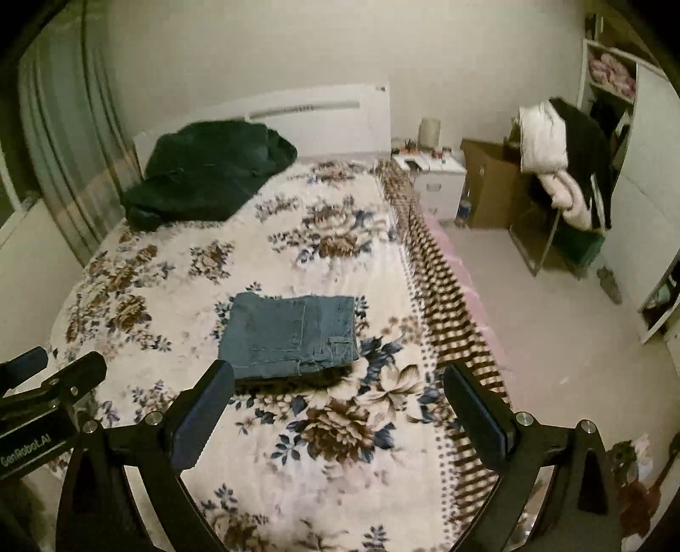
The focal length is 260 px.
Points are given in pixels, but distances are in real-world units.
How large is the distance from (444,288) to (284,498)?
2.159ft

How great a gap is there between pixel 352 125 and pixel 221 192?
3.090ft

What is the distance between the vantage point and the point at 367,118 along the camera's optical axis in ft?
4.61

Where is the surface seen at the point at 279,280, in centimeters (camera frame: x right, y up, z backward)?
(-18.4, 1.9, -76.5)

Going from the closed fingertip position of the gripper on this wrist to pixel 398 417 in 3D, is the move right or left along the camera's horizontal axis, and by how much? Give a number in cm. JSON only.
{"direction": "right", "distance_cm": 11.8}

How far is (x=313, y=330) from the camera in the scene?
0.54 metres

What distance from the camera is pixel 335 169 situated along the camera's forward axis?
130.7 centimetres

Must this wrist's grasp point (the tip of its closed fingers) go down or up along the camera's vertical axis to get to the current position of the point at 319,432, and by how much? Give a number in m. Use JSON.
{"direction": "down", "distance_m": 0.261}

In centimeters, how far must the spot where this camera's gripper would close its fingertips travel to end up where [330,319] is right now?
43.2

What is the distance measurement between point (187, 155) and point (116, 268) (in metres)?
0.66

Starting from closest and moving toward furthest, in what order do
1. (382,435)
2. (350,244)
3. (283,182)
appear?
(382,435)
(350,244)
(283,182)

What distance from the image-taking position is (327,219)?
0.97m

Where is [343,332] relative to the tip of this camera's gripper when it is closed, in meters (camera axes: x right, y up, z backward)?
(0.005, -0.057, -0.404)

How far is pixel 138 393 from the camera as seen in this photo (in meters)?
0.51

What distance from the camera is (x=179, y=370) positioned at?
56.3 cm

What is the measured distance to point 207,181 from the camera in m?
1.02

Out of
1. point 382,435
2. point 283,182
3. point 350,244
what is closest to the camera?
point 382,435

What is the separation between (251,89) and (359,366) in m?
1.67

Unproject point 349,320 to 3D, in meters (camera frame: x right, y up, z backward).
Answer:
(0.019, -0.071, -0.555)

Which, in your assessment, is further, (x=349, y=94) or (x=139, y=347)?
(x=349, y=94)

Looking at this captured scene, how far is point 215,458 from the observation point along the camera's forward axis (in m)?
0.43

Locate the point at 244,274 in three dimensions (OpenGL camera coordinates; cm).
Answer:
(-30.6, 4.2, -79.1)

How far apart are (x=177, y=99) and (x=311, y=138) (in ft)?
3.28

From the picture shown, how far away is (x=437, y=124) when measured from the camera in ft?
4.74

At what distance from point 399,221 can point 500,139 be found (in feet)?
5.10

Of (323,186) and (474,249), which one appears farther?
(474,249)

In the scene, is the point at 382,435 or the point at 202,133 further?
the point at 202,133
